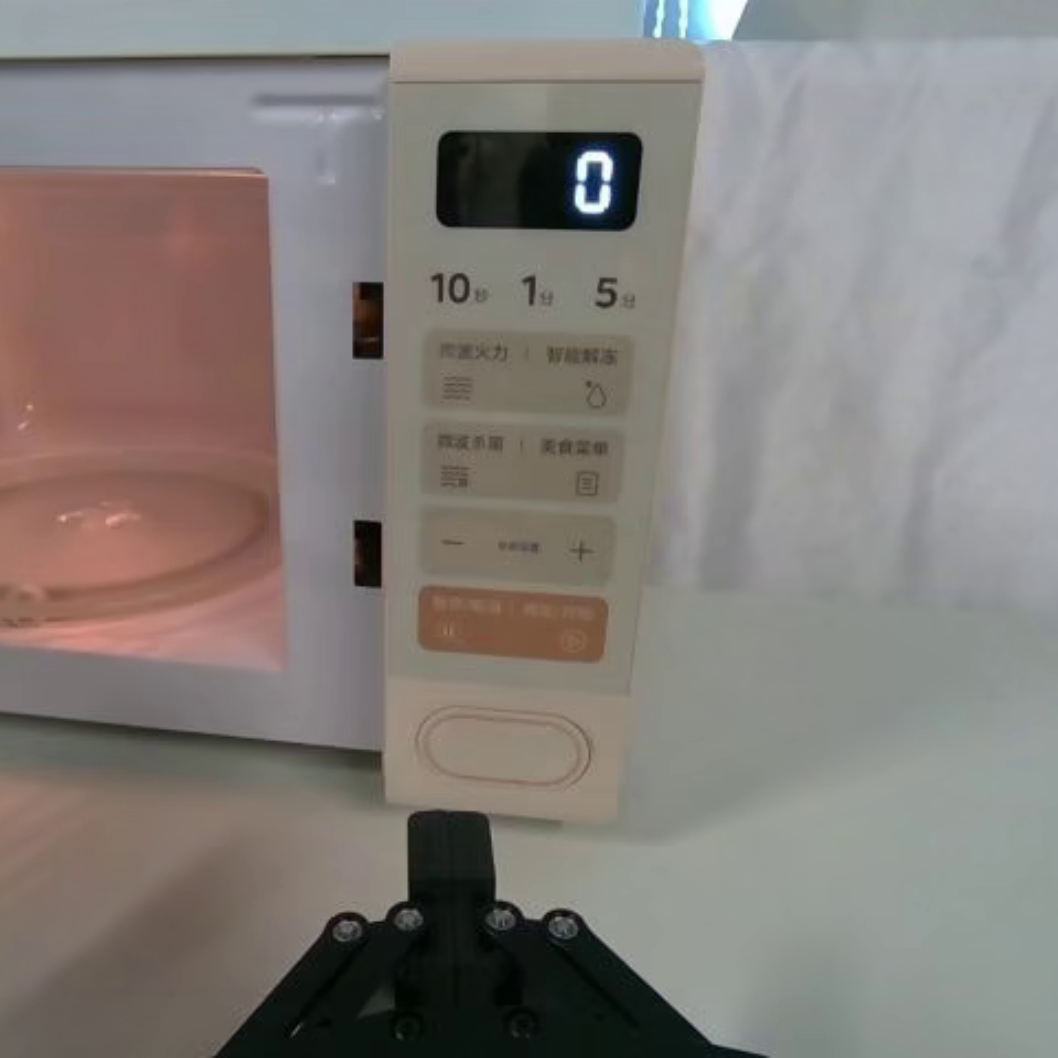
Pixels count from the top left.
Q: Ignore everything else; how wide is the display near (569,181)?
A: 0.9 inches
